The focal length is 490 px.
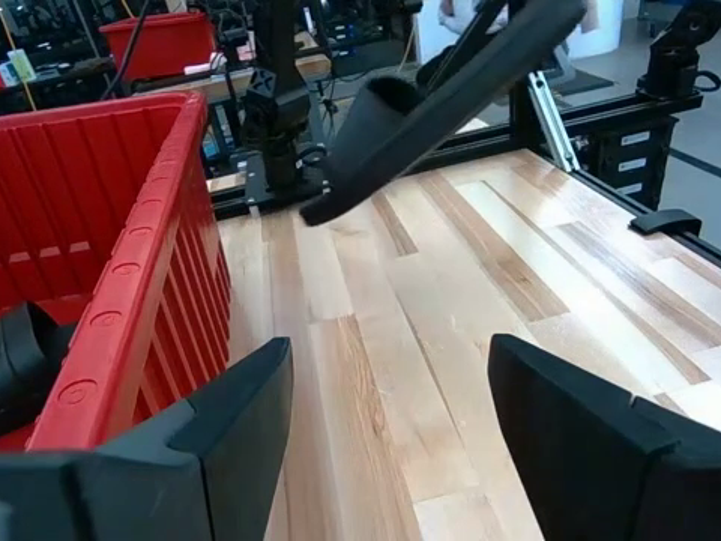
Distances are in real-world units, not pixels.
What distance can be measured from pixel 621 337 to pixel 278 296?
13.13 inches

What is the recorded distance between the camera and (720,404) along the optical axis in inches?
12.87

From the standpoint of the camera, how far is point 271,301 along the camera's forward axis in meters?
0.530

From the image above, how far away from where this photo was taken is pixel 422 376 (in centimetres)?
39.5

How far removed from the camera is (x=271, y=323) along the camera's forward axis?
494 millimetres

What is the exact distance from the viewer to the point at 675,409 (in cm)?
32.9

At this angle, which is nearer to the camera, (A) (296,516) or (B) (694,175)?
(A) (296,516)

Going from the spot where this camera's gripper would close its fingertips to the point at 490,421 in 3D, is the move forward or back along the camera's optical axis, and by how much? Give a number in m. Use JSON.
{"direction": "forward", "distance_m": 0.237}

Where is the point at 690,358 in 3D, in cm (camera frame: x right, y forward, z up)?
(24.7, 36.5, -6.6)

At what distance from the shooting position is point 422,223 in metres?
0.624

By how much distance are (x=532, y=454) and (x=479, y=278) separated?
422 mm

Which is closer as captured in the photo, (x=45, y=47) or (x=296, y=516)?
(x=296, y=516)

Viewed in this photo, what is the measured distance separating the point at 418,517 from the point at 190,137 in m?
0.295

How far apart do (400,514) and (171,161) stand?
0.259 m

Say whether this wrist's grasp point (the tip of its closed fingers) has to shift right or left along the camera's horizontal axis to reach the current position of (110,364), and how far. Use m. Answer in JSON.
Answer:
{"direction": "left", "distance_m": 0.078}

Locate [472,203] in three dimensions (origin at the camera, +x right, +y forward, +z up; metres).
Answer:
(0.147, 0.647, 0.088)

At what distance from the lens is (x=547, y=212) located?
59.2cm

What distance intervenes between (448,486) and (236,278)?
1.210ft

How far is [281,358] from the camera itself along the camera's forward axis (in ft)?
0.304

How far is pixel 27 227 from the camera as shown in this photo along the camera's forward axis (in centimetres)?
52.0

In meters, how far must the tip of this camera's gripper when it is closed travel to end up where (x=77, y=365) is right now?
0.091

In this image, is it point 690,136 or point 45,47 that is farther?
point 45,47

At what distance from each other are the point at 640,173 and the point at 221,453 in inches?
36.77

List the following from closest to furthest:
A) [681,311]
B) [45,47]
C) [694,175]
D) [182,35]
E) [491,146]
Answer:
[681,311] → [491,146] → [182,35] → [694,175] → [45,47]

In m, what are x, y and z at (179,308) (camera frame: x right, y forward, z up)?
(-0.098, 0.261, -0.021)

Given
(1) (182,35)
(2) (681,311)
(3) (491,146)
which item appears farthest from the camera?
(1) (182,35)

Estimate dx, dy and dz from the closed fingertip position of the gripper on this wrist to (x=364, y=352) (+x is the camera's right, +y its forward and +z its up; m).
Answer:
(-0.005, 0.323, -0.053)
